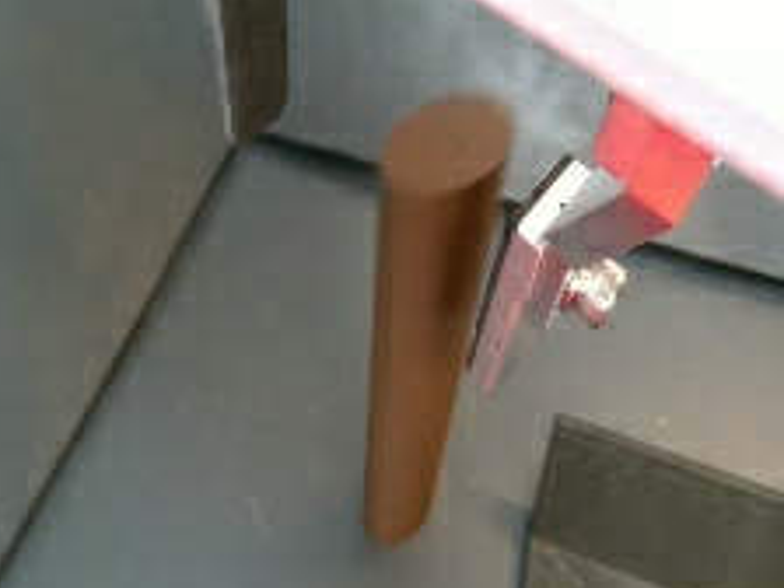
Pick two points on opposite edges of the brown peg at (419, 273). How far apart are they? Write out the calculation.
Physical span: about 14.5 cm
Endpoints: (365, 522), (459, 95)
Apparent span = sqrt((459 - 365)^2 + (522 - 95)^2) = 437 px
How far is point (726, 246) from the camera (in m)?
0.29
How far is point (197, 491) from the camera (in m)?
0.25
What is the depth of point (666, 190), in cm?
8.2
